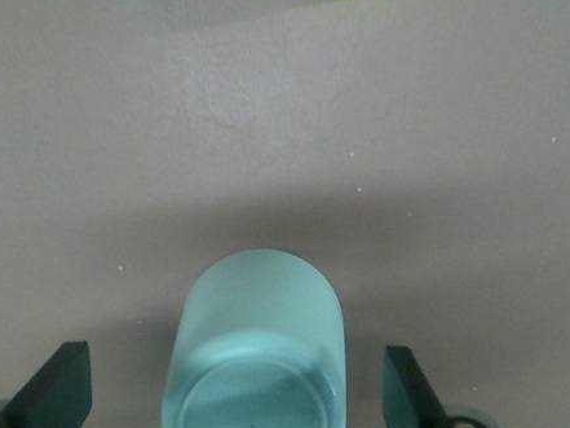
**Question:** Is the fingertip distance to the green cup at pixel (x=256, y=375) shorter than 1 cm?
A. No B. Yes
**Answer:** A

